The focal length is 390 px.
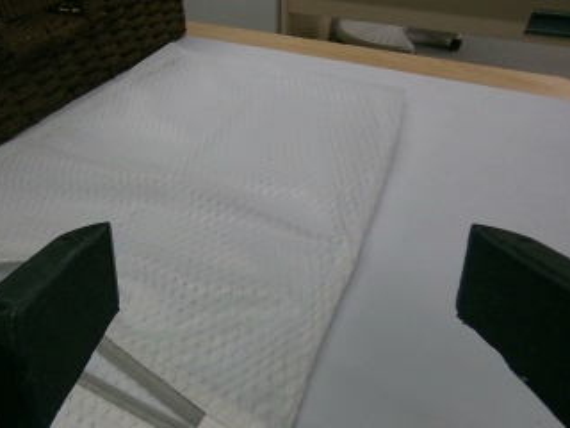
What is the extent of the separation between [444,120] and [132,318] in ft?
0.938

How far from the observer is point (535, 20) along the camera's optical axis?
117.1cm

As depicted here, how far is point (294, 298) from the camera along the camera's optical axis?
20.1 cm

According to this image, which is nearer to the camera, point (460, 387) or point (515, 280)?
point (515, 280)

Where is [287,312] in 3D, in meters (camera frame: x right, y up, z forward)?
(0.001, -0.050, 0.195)

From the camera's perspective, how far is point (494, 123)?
0.333m

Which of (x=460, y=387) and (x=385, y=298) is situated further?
(x=385, y=298)

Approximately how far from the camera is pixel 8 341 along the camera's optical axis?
56 mm

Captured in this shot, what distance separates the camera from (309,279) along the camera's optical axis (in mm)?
210

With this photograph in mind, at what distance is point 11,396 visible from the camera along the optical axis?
0.059m

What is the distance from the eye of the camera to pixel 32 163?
27.3 centimetres

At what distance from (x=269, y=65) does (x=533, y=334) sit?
1.226ft

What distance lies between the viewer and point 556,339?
0.243 feet

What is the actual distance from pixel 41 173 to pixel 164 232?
11.6cm

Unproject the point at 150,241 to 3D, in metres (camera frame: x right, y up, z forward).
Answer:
(-0.081, -0.017, 0.225)

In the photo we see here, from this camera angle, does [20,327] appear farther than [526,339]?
No

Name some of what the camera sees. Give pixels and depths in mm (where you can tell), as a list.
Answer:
- basket (9,72): 283 mm
- mesh bag (214,205)

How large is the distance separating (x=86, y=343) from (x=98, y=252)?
1.9 cm
